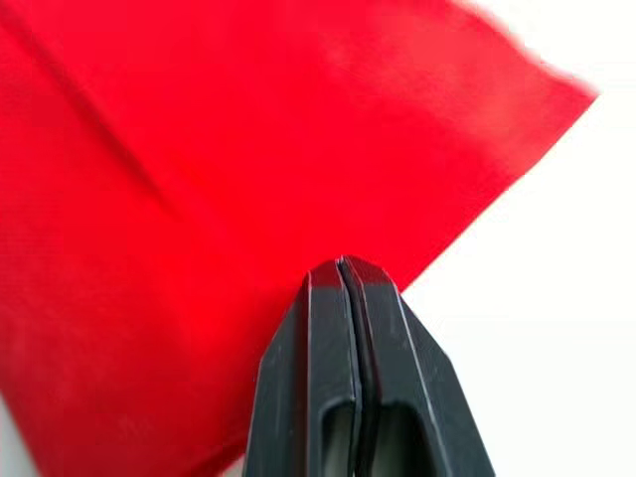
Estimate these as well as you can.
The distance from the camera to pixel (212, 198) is 11 cm.
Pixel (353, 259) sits 8 cm from the camera.
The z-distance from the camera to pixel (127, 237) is 10 cm.
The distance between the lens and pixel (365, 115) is 13 cm.
